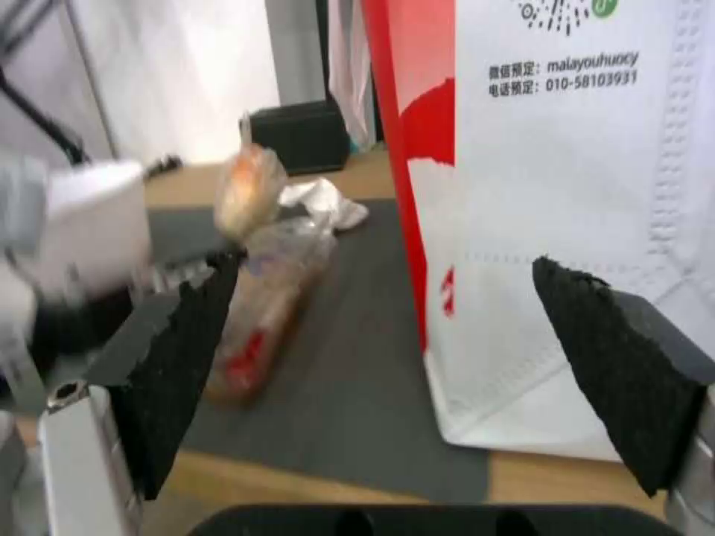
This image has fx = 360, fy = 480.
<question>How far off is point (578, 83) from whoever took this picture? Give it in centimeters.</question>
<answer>15.1 cm.</answer>
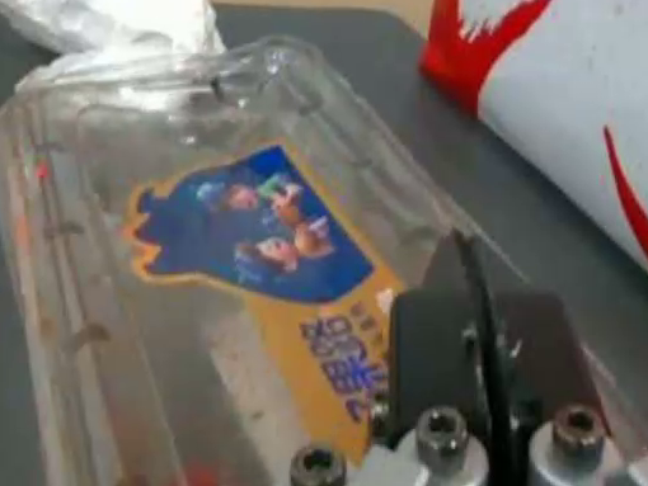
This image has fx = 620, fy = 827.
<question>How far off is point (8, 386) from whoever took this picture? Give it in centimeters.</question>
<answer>16.3 cm.</answer>
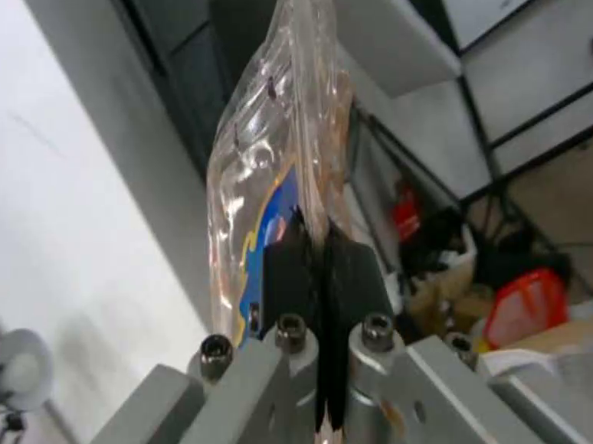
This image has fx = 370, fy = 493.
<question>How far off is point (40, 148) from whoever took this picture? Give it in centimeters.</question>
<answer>71.1 cm.</answer>
